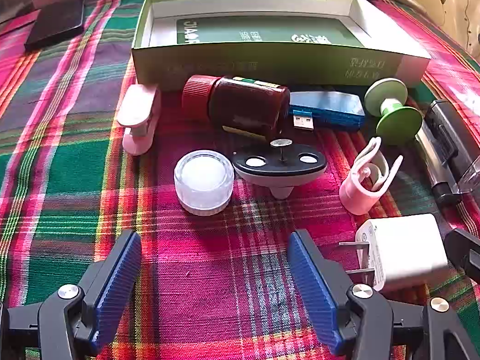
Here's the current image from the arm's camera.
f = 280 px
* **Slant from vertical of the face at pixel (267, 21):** 89 deg
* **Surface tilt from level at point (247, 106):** 46 deg
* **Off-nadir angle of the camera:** 35 deg
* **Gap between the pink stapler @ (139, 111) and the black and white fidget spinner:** 5 cm
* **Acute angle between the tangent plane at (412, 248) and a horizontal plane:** 1 deg
